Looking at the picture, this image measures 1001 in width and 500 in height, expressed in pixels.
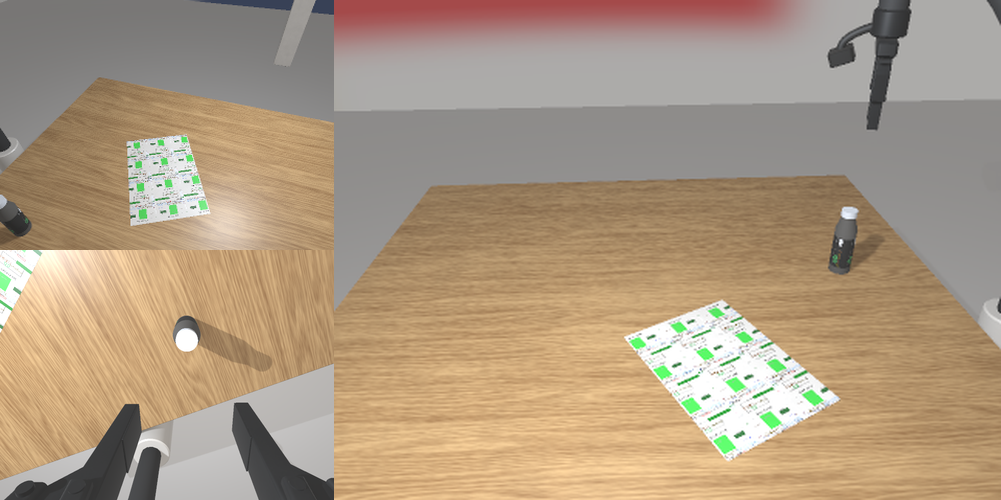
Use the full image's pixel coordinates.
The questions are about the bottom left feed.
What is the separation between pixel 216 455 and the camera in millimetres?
1527

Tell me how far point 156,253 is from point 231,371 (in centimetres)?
26.2

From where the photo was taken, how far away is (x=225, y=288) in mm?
365

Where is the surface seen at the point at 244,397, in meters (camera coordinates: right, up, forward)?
(0.528, -0.149, 1.332)

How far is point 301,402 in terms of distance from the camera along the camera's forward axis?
51.49 inches

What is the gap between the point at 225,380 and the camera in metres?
0.430

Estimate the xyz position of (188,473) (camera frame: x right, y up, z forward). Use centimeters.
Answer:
(17.9, -78.6, 161.3)

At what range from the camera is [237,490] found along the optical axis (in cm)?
164.0

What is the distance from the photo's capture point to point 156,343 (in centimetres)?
41.5

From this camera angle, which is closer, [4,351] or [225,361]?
[225,361]

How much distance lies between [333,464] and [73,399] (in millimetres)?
1921

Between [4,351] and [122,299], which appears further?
[4,351]

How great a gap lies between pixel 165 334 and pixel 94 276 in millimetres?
162

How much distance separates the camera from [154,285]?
1.235 feet

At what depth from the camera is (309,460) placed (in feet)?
4.846

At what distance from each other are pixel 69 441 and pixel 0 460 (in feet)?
0.639

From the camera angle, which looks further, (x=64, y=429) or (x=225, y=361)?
(x=64, y=429)
